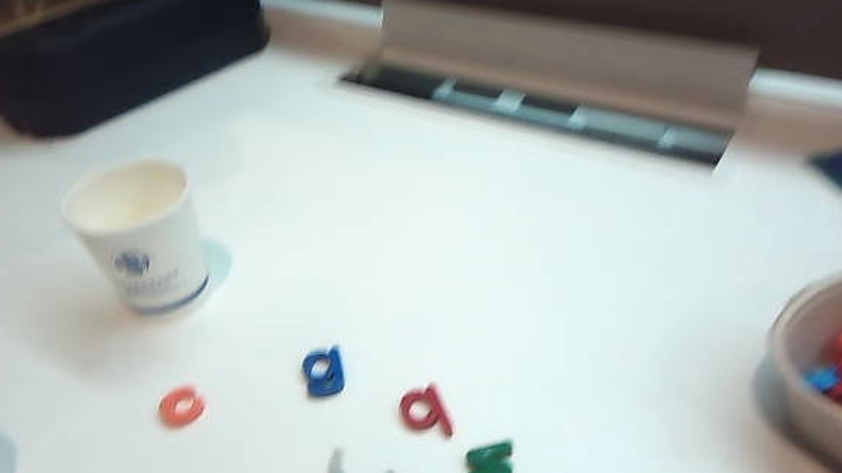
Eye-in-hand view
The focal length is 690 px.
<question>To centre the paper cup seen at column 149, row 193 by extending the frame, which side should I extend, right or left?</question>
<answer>left</answer>
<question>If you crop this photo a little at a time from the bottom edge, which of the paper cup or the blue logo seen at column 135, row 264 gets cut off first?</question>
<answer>the blue logo</answer>
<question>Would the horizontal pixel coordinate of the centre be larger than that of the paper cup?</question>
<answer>yes</answer>
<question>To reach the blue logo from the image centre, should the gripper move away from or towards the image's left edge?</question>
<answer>towards</answer>
